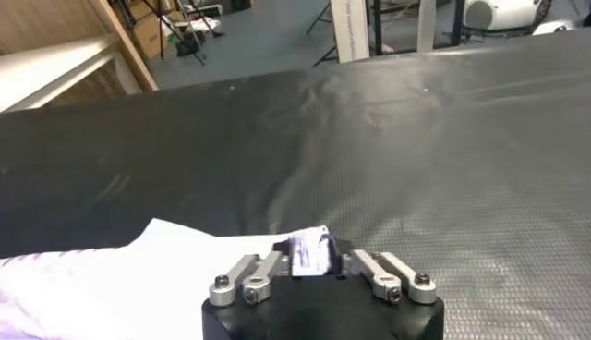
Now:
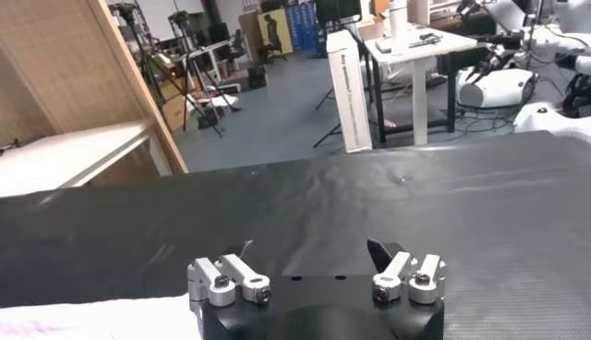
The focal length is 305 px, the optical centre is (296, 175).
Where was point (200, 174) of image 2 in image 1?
[168, 91]
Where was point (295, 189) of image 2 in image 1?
[286, 105]
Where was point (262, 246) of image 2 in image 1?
[242, 175]
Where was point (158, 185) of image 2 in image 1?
[118, 106]
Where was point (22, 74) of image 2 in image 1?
out of view
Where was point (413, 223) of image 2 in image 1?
[441, 142]
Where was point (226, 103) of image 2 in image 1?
[207, 28]
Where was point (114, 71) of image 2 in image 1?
out of view
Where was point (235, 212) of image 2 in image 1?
[209, 133]
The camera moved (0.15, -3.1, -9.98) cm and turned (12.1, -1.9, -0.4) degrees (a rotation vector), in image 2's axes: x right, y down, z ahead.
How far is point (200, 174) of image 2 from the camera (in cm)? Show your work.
In image 1: (168, 91)
Lens distortion: small
With the camera's turn undone = (168, 91) rotated by (-12.1, 1.9, 0.4) degrees = (184, 157)
Shift in y = 157 - 174 = -17 px
Pixels from centre = 157 - 175 = -18 px
Depth = (focal length * move down - pixels from centre * move ahead) / shift = (305 * (-3.1) - (-18) * (-9.98)) / (-17) = (-945.5 - 179.64) / (-17) = -1125.14 / (-17) = 66.2 cm
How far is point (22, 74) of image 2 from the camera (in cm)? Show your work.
In image 1: out of view, so can't triangulate
Estimated depth: about 148.2 cm
